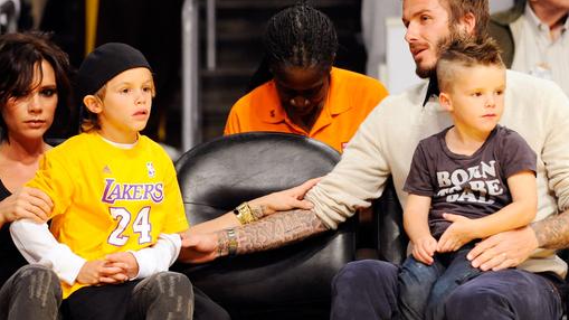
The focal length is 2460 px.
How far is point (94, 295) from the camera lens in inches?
257

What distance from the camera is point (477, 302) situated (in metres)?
6.07

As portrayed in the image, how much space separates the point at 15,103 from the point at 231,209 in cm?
78

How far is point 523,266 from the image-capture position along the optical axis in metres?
6.82

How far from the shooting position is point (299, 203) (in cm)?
732

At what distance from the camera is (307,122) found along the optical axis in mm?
8625

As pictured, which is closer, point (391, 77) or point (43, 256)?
point (43, 256)

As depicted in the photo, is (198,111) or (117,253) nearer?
(117,253)

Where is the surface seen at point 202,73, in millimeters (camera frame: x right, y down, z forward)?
(-455, -483, 13707)

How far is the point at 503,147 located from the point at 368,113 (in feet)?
6.27

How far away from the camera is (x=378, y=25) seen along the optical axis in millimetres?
11562

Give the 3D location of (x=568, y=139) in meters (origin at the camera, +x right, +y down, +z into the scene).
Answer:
(0.81, -0.06, 7.02)

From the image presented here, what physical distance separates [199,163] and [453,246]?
49.2 inches

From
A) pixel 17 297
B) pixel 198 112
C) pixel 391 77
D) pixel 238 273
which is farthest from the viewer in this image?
pixel 198 112

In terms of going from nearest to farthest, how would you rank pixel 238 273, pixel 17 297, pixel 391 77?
pixel 17 297, pixel 238 273, pixel 391 77

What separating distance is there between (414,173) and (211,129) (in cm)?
680

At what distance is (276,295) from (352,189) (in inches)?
15.3

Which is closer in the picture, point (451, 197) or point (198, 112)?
point (451, 197)

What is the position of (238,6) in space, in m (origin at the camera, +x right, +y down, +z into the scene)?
(-0.26, -0.89, 14.21)

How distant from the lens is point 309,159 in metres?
7.64

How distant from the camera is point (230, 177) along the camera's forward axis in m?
7.62

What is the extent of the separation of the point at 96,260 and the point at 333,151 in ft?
4.29

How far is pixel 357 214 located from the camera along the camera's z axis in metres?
7.53
